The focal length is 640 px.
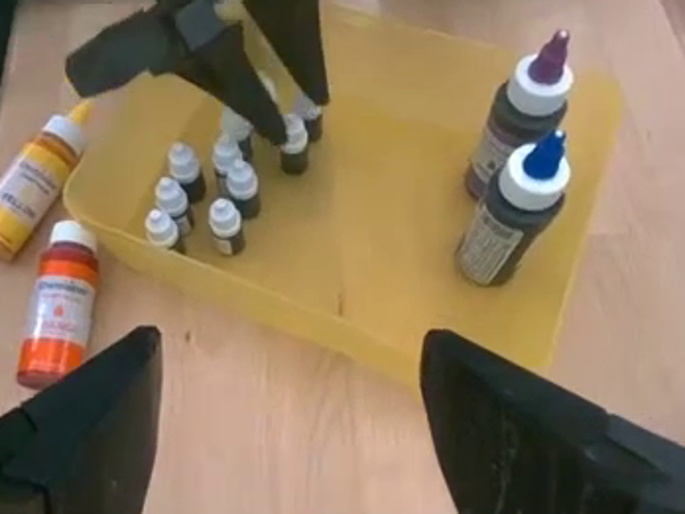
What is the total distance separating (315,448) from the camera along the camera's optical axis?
1.092ft

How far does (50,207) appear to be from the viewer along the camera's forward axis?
0.38 m

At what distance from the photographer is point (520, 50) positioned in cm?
45.9

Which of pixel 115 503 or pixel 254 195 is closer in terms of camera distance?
pixel 115 503

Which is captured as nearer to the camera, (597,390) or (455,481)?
(455,481)

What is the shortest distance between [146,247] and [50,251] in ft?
0.24

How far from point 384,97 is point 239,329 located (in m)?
0.18

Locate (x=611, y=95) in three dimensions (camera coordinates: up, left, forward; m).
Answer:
(0.084, -0.136, 0.356)

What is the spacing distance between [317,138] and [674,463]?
14.14 inches

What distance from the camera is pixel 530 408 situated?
81 millimetres

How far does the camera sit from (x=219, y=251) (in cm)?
37.6

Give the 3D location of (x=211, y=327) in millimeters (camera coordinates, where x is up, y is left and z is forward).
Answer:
(-41, 76, 360)

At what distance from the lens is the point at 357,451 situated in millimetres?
333

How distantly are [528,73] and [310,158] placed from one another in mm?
142

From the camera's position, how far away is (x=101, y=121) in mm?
415

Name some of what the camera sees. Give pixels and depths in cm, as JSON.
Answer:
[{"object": "orange bottle", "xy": [60, 312], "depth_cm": 32.4}]

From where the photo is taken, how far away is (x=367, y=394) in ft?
1.14

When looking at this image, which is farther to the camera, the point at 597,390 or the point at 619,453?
the point at 597,390
